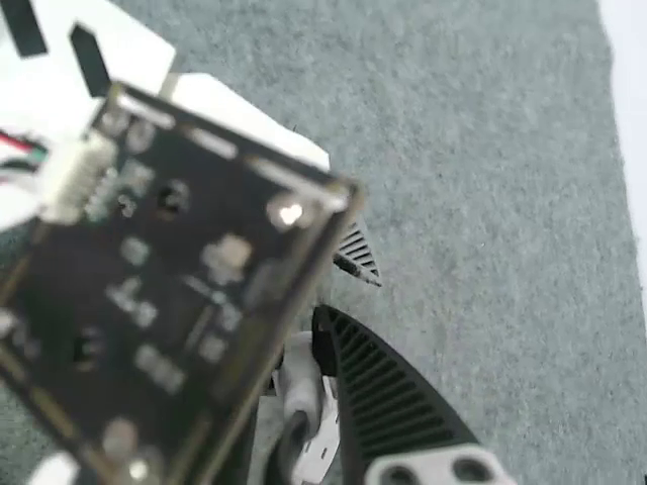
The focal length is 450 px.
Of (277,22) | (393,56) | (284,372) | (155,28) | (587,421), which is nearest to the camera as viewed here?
(284,372)

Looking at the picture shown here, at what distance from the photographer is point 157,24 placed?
10.63 inches

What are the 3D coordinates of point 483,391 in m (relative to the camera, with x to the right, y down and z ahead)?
(0.114, 0.113, 0.347)

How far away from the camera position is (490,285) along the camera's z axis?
357 millimetres

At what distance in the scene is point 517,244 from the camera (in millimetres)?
371

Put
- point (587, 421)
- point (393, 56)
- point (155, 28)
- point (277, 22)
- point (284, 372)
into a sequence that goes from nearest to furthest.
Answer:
1. point (284, 372)
2. point (155, 28)
3. point (277, 22)
4. point (393, 56)
5. point (587, 421)

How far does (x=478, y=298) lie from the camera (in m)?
0.35

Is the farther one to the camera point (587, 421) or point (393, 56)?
point (587, 421)

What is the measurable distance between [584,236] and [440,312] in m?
0.17

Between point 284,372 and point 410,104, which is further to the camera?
point 410,104

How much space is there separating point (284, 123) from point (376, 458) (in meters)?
0.25

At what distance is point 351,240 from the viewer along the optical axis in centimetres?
17.6

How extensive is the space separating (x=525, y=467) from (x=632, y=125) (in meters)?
0.32

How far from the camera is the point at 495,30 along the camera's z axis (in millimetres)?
381

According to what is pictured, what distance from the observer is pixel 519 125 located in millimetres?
382

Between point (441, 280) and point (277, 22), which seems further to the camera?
point (441, 280)

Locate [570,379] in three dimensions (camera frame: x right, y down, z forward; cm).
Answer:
(19.9, 11.5, 38.4)

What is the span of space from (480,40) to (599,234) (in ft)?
0.66

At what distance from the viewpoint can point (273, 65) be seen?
0.30 meters

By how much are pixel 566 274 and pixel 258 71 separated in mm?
299

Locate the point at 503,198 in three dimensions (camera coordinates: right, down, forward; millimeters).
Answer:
(138, -36, 369)

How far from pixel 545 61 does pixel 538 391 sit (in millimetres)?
282

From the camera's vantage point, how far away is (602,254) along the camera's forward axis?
16.16 inches
